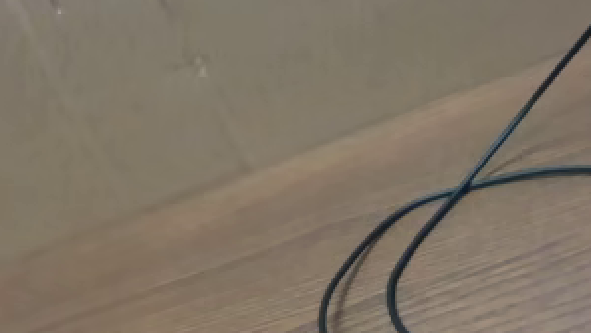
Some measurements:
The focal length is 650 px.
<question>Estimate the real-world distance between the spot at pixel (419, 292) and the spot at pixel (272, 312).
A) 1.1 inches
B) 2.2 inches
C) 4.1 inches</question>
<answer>C</answer>
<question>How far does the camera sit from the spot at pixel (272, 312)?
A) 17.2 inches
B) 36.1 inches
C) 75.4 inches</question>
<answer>A</answer>
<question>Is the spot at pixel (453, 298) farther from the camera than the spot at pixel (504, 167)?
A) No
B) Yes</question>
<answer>A</answer>
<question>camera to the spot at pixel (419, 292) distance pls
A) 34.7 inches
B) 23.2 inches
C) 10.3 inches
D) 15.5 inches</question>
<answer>D</answer>
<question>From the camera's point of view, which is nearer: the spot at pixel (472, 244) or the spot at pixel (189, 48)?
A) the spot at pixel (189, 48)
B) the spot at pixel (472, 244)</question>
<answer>B</answer>
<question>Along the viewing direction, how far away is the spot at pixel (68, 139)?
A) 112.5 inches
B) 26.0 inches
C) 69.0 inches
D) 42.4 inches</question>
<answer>B</answer>
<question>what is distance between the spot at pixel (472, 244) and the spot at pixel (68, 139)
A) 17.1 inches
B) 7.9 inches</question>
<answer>A</answer>
